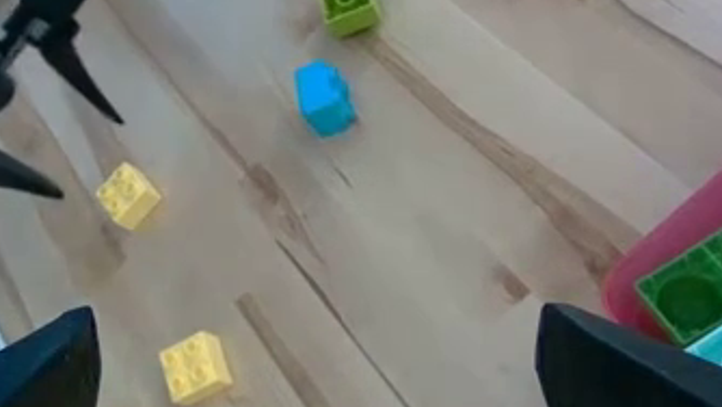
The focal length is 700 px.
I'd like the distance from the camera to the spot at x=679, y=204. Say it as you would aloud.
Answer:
Fourteen inches.
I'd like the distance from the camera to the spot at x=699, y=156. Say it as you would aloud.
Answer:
Fourteen inches.
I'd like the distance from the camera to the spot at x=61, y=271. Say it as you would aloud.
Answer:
Nineteen inches.
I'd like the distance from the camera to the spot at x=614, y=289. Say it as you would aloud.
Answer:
Fourteen inches.
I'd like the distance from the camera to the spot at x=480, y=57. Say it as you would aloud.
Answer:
Seventeen inches.
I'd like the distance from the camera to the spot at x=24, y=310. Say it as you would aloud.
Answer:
Nineteen inches.
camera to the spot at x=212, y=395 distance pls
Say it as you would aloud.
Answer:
Sixteen inches.
